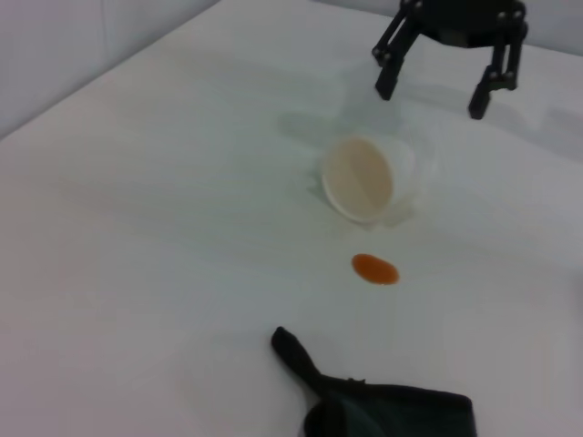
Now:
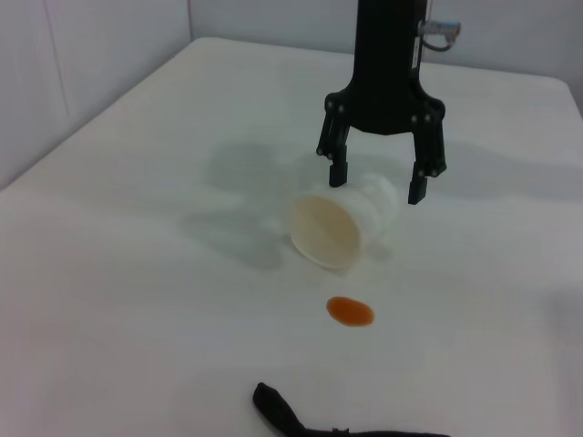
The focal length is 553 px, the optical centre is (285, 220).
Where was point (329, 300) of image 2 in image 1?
[354, 257]
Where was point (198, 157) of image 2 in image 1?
[232, 104]
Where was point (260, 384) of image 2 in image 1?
[279, 328]
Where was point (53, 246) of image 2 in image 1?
[83, 176]
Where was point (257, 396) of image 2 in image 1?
[275, 339]
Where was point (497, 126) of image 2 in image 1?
[544, 100]
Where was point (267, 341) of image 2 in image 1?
[289, 289]
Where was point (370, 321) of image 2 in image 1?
[394, 282]
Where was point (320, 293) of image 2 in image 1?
[346, 248]
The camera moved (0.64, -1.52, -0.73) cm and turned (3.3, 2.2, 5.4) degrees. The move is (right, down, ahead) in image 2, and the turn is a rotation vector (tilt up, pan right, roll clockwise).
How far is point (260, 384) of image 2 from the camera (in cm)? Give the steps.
Same point in image 1: (279, 328)
Lens distortion: small
Without the rotation = (279, 328) rotated by (-3.3, -2.2, -5.4) degrees = (269, 363)
Shift in y = 363 - 384 = -21 px
Pixels from centre = 363 - 220 = 143 px
Depth = (focal length * move down - pixels from centre * move ahead) / shift = (553 * (-1.52) - 143 * (-0.73)) / (-21) = (-840.56 - (-104.39)) / (-21) = -736.17 / (-21) = 35.1 cm
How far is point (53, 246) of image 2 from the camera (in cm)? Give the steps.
Same point in image 1: (83, 176)
Lens distortion: small
Without the rotation = (83, 176) rotated by (-3.3, -2.2, -5.4) degrees = (57, 228)
Shift in y = 228 - 246 = -18 px
Pixels from centre = 228 - 220 = 8 px
Depth = (focal length * move down - pixels from centre * move ahead) / shift = (553 * (-1.52) - 8 * (-0.73)) / (-18) = (-840.56 - (-5.84)) / (-18) = -834.72 / (-18) = 46.4 cm
